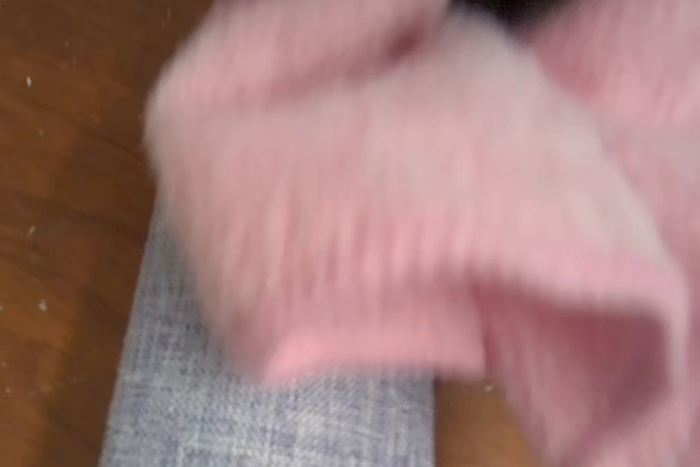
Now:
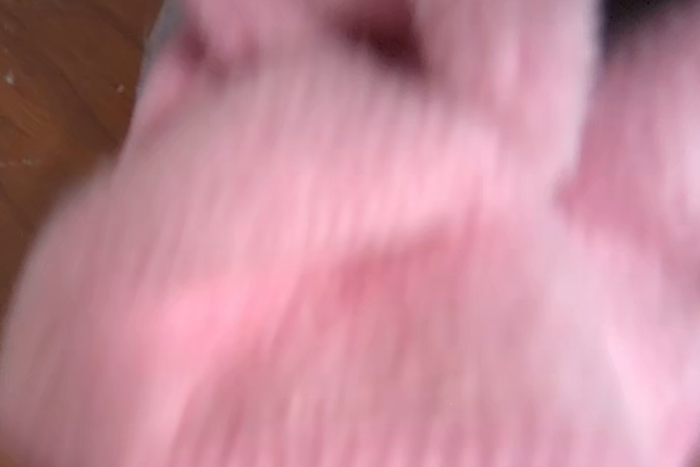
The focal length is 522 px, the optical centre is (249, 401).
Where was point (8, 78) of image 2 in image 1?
[42, 306]
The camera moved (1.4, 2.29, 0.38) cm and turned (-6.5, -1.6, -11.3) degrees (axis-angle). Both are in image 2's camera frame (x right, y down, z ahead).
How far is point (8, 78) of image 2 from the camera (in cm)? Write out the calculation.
Same point in image 1: (42, 306)
Lens distortion: small, but non-square pixels can throw off triangulation
Depth by eye ≈ 11.1 cm
